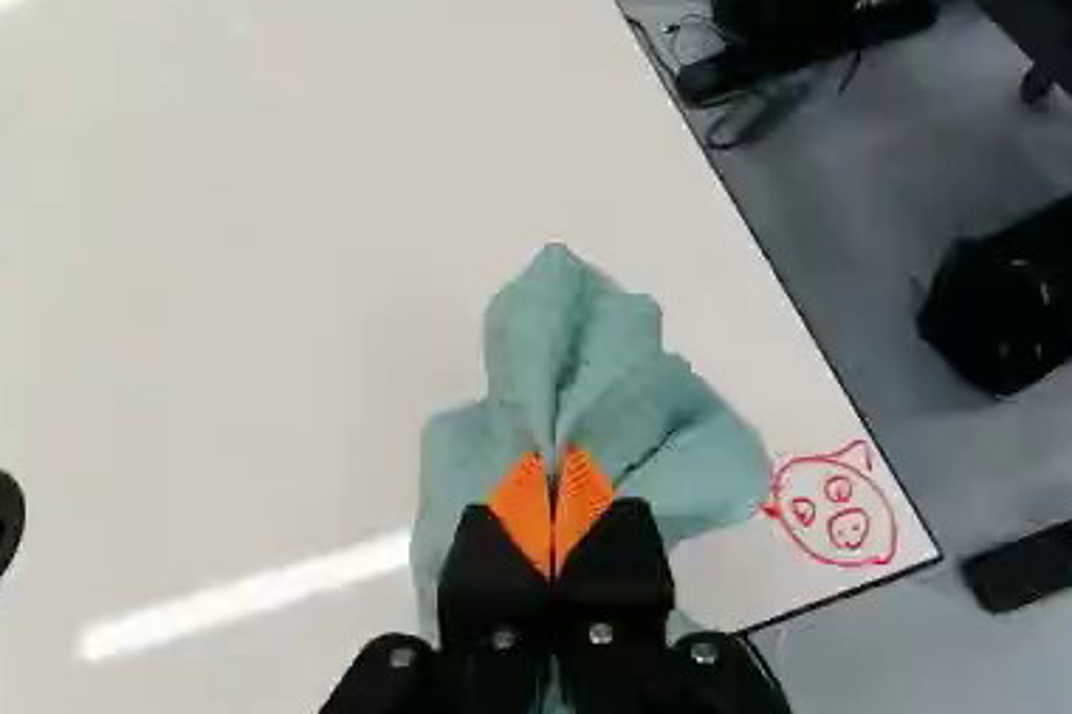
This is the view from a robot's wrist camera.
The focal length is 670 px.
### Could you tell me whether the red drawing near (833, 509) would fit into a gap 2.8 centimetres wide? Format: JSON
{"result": false}

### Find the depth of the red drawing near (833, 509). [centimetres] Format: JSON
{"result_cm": 33.4}

